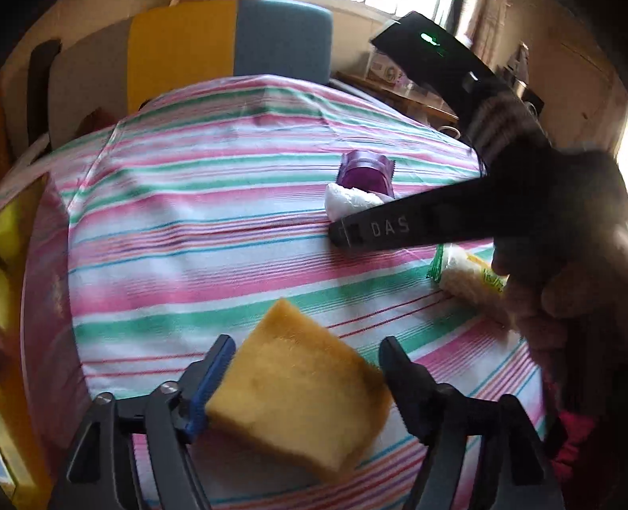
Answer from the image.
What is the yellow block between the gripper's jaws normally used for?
It looks like a sponge, which is normally used for wiping and cleaning.
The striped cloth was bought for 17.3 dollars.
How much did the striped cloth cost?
17.3 dollars
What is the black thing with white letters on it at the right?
It is a black gripper or tool arm with a hand near it.
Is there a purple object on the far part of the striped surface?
Yes, a small purple object is there.
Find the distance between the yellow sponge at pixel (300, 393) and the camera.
Estimated at 9.3cm.
